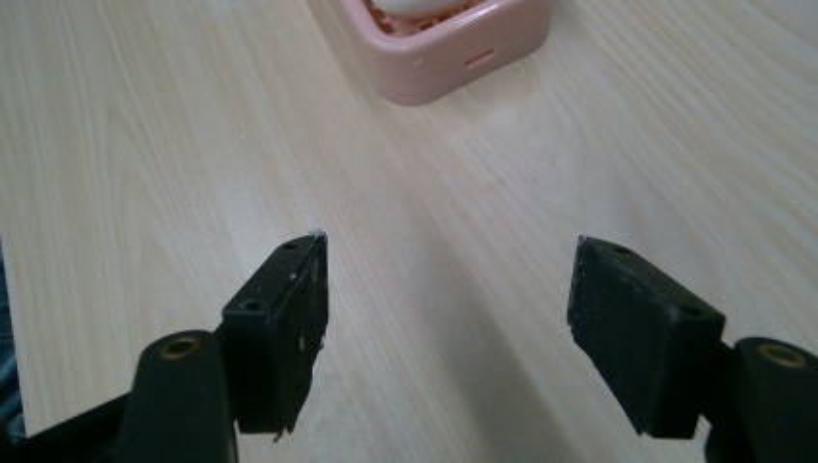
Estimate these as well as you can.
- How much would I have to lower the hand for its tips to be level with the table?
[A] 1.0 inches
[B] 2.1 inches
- B
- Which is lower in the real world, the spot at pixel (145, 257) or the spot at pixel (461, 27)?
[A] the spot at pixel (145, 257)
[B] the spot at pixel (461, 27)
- A
